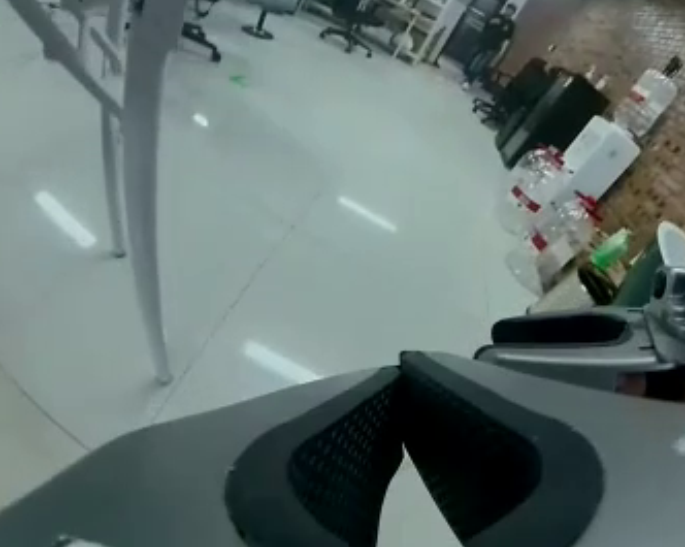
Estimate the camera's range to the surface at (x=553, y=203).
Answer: 139.3 centimeters.
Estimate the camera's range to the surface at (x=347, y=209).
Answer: 116.2 centimeters.
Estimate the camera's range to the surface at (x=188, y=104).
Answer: 116.7 centimeters.
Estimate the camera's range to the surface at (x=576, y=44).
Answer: 232.5 centimeters.
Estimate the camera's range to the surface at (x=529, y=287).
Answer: 132.7 centimeters.
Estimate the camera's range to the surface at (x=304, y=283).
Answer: 89.2 centimeters.
